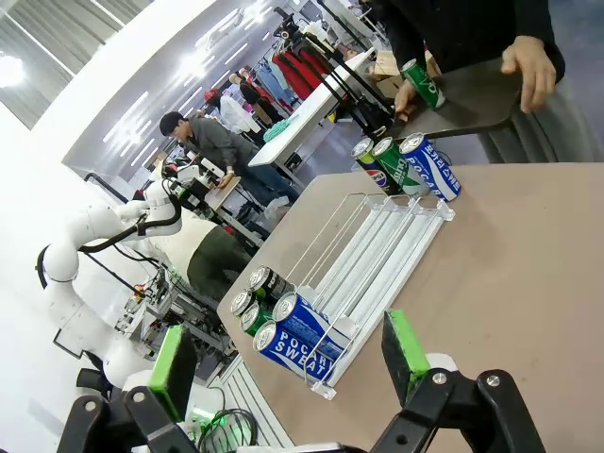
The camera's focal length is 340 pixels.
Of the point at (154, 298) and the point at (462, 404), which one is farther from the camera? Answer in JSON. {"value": "point at (154, 298)"}
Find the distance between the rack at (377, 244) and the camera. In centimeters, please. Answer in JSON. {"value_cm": 65.9}
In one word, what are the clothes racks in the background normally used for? Hanging
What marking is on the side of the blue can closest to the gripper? White lettering
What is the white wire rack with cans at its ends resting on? The rack is resting on a tan tabletop.
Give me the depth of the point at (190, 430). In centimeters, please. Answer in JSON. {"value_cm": 88.1}
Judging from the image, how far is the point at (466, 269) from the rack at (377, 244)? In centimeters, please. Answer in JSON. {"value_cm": 21.9}
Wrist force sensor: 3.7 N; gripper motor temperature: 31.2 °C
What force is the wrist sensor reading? The wrist force sensor reads 3.7 N.
